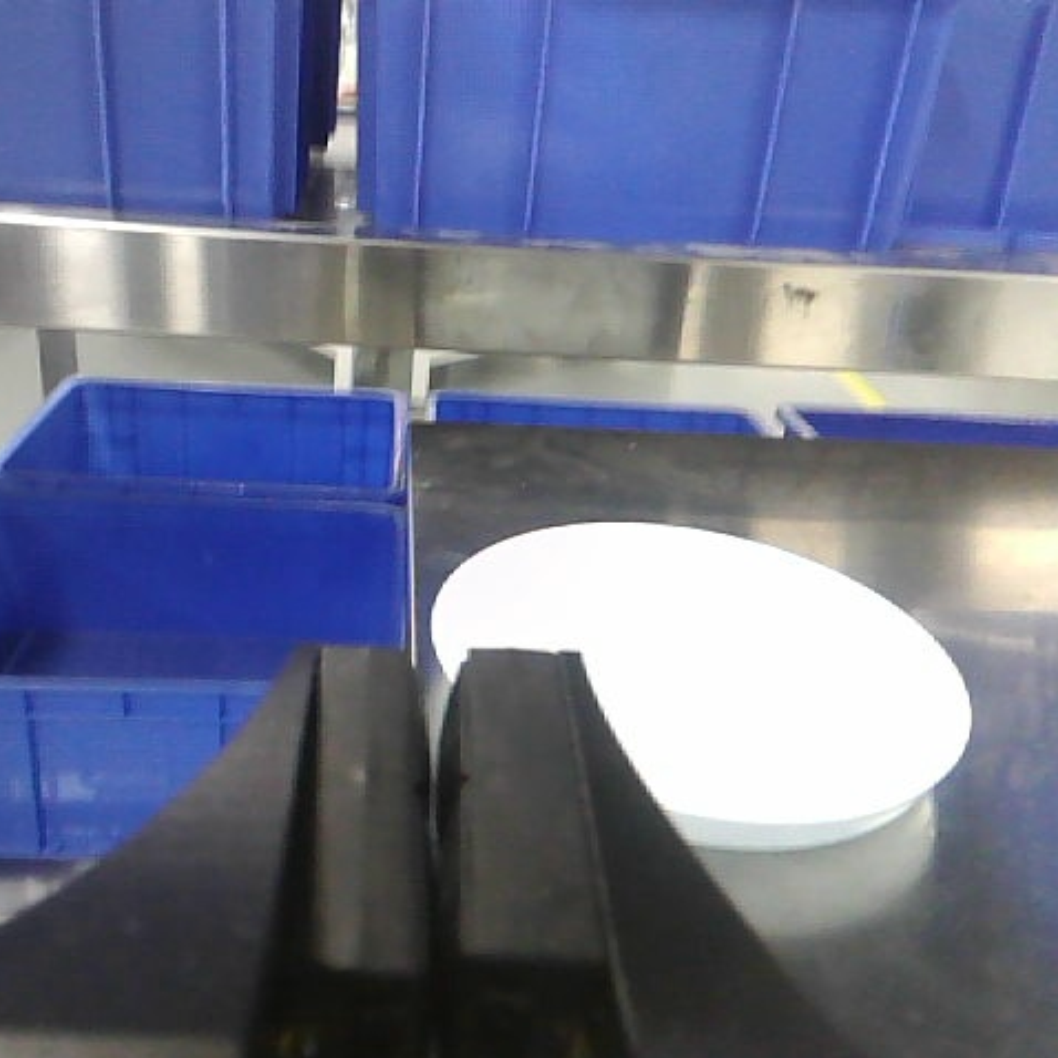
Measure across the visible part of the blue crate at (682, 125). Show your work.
Real span ≈ 32.4 cm
Edges: (361, 125), (924, 125)
Apparent span = 924 - 361 = 563 px
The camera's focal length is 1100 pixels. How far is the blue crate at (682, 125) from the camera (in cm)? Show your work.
Depth = focal length × real span / apparent span = 1100 × 32.4 / 563 = 63.3 cm
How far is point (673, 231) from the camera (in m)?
0.654
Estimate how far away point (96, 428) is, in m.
1.397
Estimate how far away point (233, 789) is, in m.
0.089
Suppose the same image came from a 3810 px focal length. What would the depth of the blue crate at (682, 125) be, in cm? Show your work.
Depth = focal length × real span / apparent span = 3810 × 32.4 / 563 = 219.3 cm
